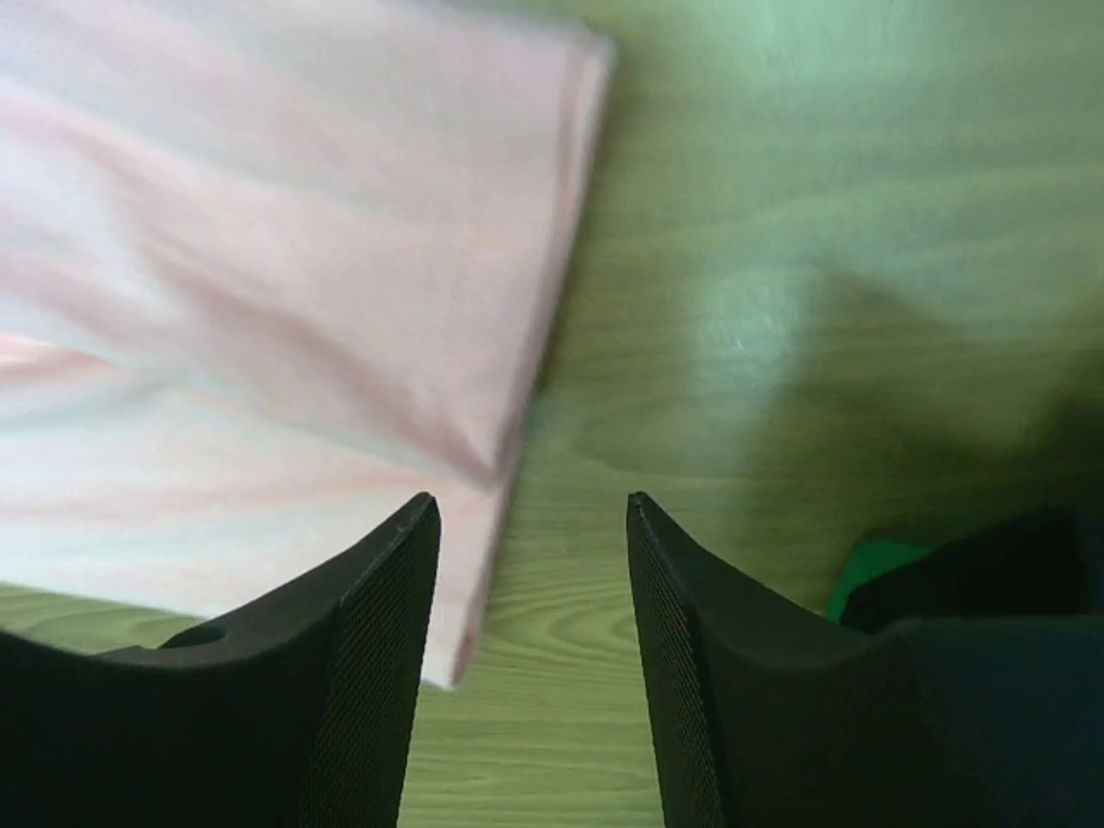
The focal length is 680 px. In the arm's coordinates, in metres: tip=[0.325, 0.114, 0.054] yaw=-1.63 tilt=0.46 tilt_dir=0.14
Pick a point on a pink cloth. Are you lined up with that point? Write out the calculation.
Pink cloth: at (288, 216)
Spot straight below the gripper: (550, 423)
Offset right in the picture ~ -0.065 m
Offset up in the picture ~ 0.057 m
Picture right, in the arm's axes = (cos(yaw), sin(yaw)) = (cos(-1.63), sin(-1.63)) = (-0.059, -0.998)
Picture up, in the arm's axes = (-sin(yaw), cos(yaw)) = (0.998, -0.059)
Move = offset right * picture right + offset up * picture up = -0.065 * (-0.059, -0.998) + 0.057 * (0.998, -0.059) = (0.061, 0.062) m
Target = tip + move = (0.325, 0.114) + (0.061, 0.062) = (0.386, 0.176) m
Length of the move = sqrt(0.061**2 + 0.062**2) = 0.087 m
Lined up (within 0.02 m)? 0.087 >= 0.02, so no
